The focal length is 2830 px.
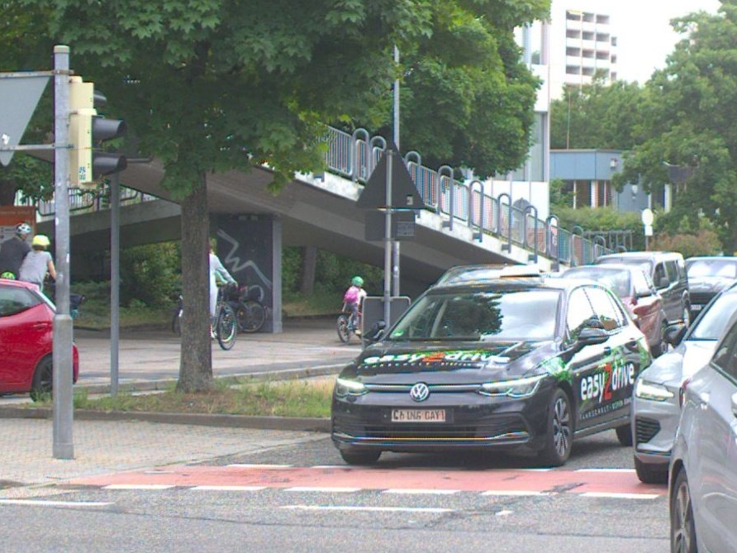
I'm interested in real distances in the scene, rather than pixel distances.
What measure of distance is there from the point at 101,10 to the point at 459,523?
9.78 metres

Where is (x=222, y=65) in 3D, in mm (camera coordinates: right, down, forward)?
(-1449, -2077, 28172)

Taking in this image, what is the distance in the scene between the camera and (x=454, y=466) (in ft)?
71.9

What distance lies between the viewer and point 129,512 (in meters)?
17.6

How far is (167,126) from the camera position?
86.9 feet

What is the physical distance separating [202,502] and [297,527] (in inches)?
80.0

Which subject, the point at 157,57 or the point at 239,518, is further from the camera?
the point at 157,57

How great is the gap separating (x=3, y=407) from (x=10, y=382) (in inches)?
102

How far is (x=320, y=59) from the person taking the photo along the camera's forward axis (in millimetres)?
25622

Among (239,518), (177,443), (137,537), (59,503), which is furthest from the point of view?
(177,443)

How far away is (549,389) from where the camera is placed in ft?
70.6

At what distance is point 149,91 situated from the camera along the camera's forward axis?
26.8m

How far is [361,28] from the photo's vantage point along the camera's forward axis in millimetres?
25422

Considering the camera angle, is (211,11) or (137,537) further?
(211,11)

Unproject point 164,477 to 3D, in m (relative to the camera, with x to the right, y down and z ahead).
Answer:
(-1.50, 1.46, 20.73)

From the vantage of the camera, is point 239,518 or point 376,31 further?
point 376,31

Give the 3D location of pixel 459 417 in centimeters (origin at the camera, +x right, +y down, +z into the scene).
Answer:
(69, 105, 2133)

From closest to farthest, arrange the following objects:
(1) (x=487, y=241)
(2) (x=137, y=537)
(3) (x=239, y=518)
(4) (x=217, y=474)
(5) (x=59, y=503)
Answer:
(2) (x=137, y=537), (3) (x=239, y=518), (5) (x=59, y=503), (4) (x=217, y=474), (1) (x=487, y=241)

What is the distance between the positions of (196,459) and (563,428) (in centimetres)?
338

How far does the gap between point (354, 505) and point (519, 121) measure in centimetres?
5069

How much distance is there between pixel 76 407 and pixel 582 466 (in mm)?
7439

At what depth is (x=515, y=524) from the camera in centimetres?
1673

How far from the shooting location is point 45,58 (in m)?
27.0
